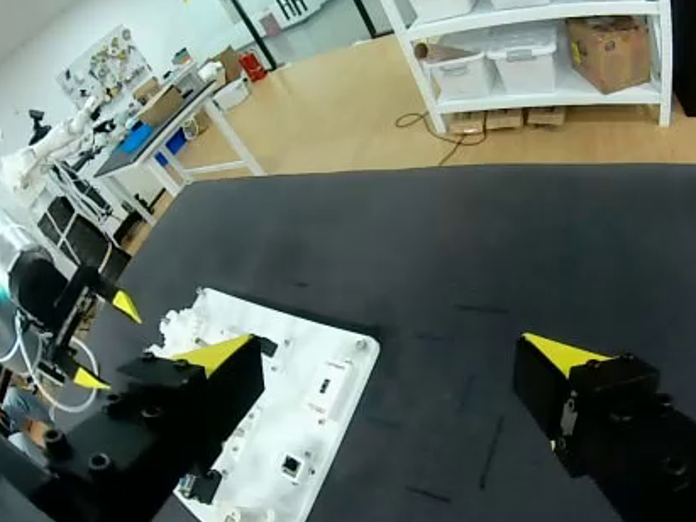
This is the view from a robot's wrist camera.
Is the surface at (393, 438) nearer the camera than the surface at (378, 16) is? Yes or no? Yes
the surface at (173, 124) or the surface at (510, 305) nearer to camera The surface at (510, 305)
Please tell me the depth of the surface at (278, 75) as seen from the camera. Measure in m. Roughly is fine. 3.51 m
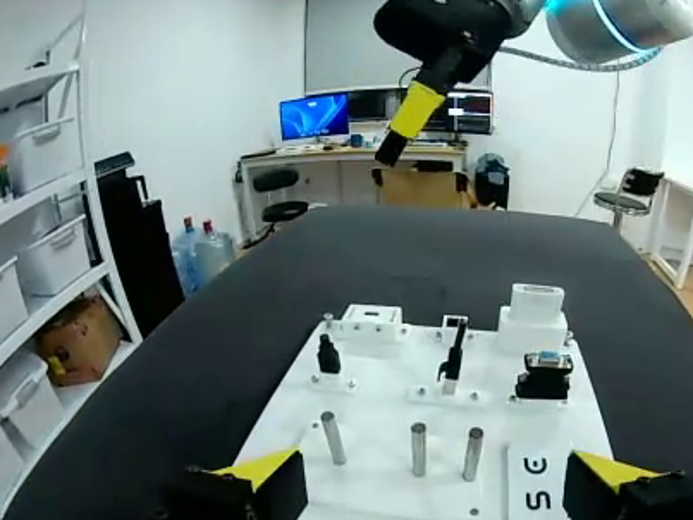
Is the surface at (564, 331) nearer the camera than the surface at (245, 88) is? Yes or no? Yes
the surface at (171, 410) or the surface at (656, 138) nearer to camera The surface at (171, 410)
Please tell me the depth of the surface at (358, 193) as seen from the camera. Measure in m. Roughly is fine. 3.07 m
